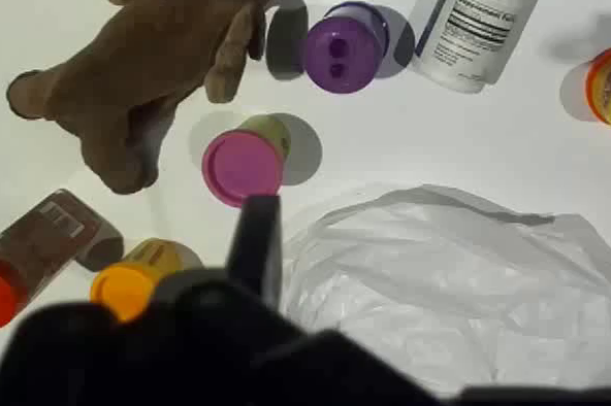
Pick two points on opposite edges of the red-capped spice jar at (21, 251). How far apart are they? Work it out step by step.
True size ≈ 4.3 cm
Edges: (5, 229), (46, 283)
Apparent size = √((46 - 5)² + (283 - 229)²) = 68 px
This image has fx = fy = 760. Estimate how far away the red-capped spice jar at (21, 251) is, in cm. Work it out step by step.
Distance from the camera = focal length × true size / apparent size = 760 × 4.3 / 68 = 48.1 cm
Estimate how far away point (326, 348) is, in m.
0.10
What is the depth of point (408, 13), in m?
0.47
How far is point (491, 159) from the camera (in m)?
0.49
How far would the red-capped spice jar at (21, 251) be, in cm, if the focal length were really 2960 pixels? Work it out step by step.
Distance from the camera = focal length × true size / apparent size = 2960 × 4.3 / 68 = 187.2 cm
